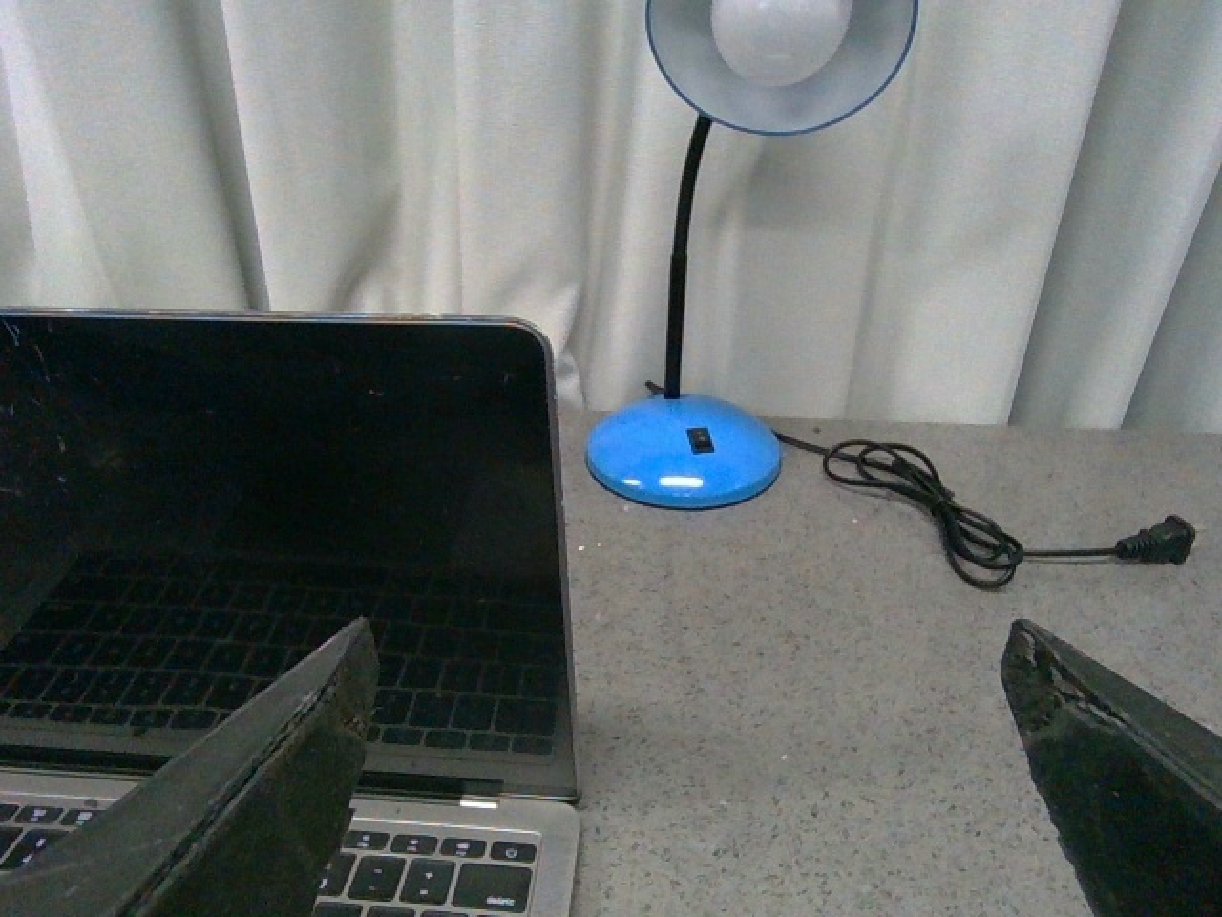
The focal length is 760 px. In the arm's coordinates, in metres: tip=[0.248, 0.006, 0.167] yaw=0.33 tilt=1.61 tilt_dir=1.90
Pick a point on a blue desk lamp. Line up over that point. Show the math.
Blue desk lamp: at (684, 447)
Spot straight below the gripper: below the image
Gap right in the image: about 0.037 m
Gap up in the image: about 0.407 m
Image right, in the arm's axes = (cos(yaw), sin(yaw)) = (cos(0.33), sin(0.33)) = (0.946, 0.324)
Image up, in the arm's axes = (-sin(yaw), cos(yaw)) = (-0.324, 0.946)
Move = gap right * image right + gap up * image up = 0.037 * (0.946, 0.324) + 0.407 * (-0.324, 0.946) = (-0.097, 0.397) m
Goal = tip + move = (0.248, 0.006) + (-0.097, 0.397) = (0.151, 0.403) m
Length of the move = sqrt((-0.097)^2 + 0.397^2) = 0.409 m
Lined up before the move (within 0.02 m)? 0.409 >= 0.02, so no
